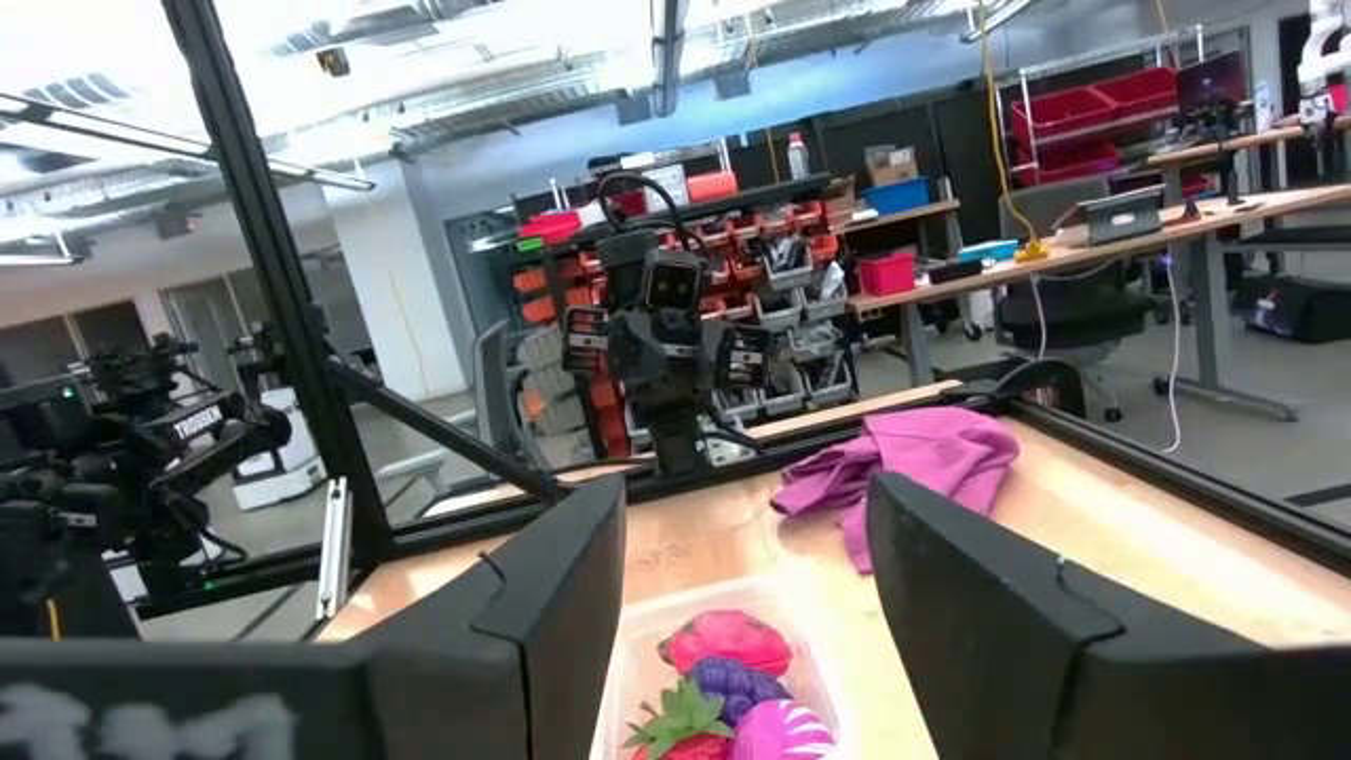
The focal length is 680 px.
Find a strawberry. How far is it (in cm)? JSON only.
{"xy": [687, 718], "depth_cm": 32.2}
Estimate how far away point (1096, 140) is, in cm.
453.1
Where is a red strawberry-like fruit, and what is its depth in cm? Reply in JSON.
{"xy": [725, 634], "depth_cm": 39.5}
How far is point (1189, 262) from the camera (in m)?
2.74
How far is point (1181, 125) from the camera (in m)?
3.93
